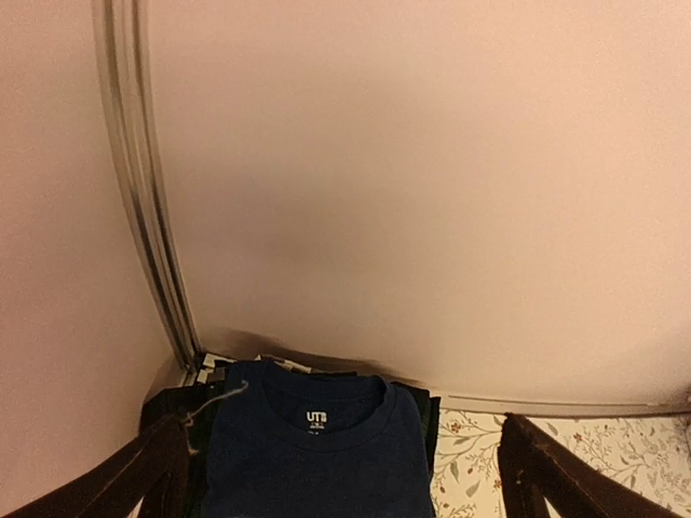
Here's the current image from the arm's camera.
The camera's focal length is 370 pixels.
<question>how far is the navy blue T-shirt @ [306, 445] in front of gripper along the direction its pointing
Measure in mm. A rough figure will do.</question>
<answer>About 175 millimeters along the axis.</answer>
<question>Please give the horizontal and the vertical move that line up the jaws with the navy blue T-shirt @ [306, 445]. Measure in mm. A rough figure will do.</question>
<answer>40 millimeters left and 255 millimeters down in the gripper frame.</answer>
